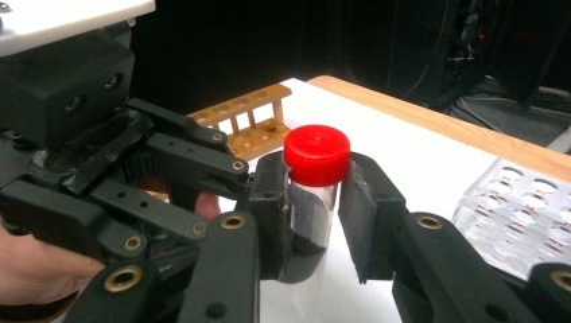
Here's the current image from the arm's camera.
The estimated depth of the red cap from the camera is 3 inches.
